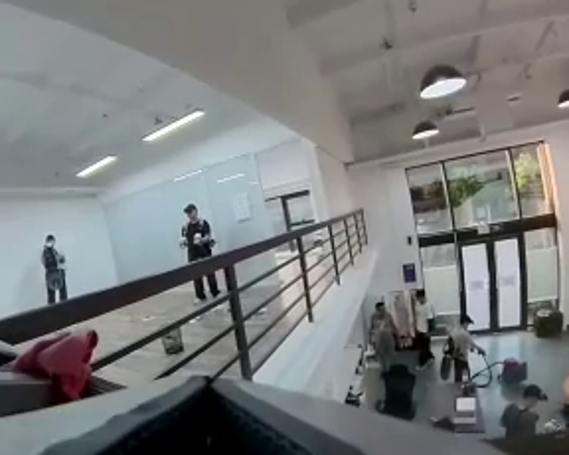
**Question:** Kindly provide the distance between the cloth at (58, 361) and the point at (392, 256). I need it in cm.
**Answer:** 757.0 centimetres

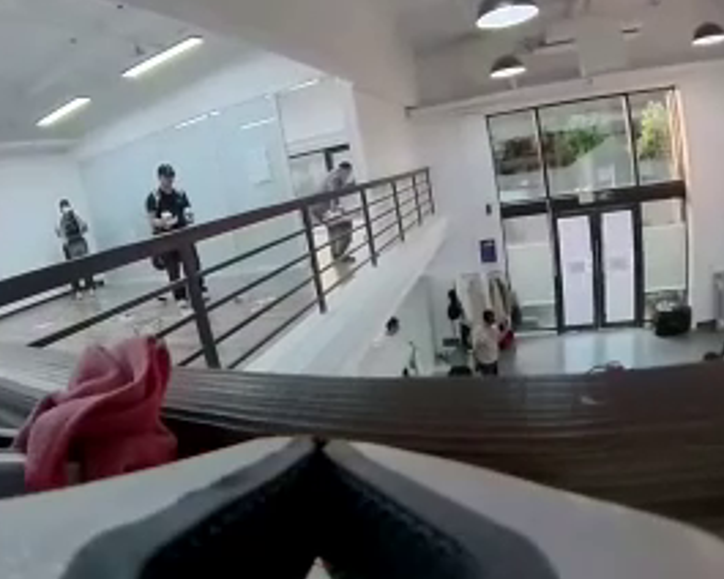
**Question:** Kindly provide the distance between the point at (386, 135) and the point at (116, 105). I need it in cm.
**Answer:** 421.5 centimetres

